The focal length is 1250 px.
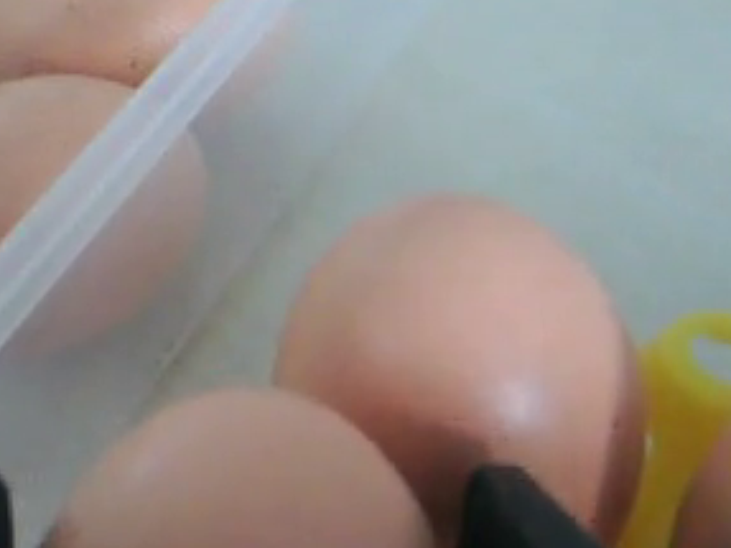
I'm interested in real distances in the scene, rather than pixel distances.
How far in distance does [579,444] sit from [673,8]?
0.152 metres

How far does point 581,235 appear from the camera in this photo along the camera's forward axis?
9.04 inches

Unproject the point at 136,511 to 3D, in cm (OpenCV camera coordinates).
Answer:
(-1.9, 1.9, 10.2)

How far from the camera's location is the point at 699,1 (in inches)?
10.66

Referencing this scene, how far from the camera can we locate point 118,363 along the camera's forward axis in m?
0.198

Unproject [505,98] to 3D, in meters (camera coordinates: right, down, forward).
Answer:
(0.028, -0.035, 0.253)

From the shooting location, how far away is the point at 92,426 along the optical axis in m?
0.201

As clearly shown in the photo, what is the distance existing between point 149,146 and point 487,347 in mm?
64

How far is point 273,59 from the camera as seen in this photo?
20.8 centimetres

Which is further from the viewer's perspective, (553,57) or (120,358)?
(553,57)

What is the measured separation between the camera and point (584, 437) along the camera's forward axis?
0.143m

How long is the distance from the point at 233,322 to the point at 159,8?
0.056 meters

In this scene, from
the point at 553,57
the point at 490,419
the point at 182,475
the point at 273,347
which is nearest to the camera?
the point at 182,475

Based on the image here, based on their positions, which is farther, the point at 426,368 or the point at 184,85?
the point at 184,85

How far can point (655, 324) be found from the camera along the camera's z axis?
21.7 centimetres

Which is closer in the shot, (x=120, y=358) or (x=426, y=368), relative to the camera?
(x=426, y=368)

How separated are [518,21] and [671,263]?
2.75 inches

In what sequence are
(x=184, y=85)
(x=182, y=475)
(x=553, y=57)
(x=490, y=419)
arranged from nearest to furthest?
(x=182, y=475) → (x=490, y=419) → (x=184, y=85) → (x=553, y=57)

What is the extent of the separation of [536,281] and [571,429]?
0.017 meters

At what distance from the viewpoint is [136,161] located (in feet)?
0.576

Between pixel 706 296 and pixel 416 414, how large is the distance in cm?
9.8

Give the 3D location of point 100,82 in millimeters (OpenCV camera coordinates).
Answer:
(-42, -31, 197)

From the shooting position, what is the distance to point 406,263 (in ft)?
0.478
